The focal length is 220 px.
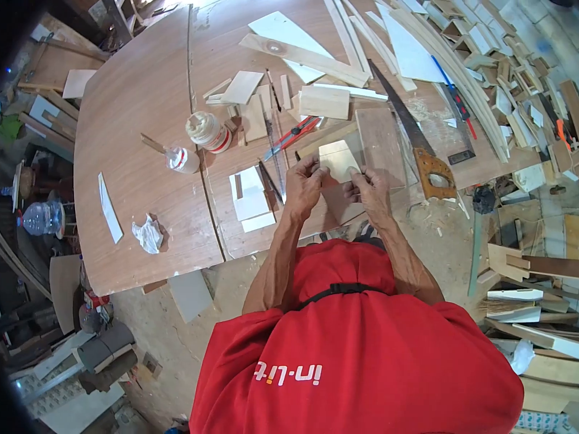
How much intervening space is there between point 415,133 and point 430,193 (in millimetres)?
168

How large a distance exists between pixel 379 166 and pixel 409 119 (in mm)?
174

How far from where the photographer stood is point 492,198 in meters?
1.106

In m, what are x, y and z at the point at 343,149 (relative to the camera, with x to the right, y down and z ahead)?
(0.104, -0.133, 0.411)

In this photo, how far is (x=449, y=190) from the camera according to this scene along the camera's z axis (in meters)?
0.476

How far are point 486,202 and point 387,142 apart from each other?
129.0cm

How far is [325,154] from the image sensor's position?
421 mm

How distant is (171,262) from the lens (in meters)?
0.607

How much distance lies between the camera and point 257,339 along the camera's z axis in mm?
267

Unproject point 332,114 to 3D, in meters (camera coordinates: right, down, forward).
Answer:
(0.105, -0.263, 0.520)

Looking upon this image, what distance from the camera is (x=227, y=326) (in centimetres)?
34.4

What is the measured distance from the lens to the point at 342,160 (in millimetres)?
424

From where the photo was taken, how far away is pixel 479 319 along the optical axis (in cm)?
117.3

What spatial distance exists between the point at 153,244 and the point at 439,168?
0.824 meters

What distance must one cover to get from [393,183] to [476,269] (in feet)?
4.559

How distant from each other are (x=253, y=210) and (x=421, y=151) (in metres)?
0.452

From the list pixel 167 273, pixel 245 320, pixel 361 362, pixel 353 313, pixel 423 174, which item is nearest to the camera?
pixel 361 362

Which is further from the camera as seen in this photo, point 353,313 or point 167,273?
point 167,273

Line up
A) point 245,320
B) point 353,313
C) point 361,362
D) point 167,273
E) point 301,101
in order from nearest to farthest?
point 361,362 → point 353,313 → point 245,320 → point 301,101 → point 167,273

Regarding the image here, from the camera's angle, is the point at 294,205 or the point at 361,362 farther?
the point at 294,205

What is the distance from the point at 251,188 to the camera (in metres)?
0.552

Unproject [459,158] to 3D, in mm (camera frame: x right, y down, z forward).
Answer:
(483, -179, 490)

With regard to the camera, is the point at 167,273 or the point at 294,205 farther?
the point at 167,273
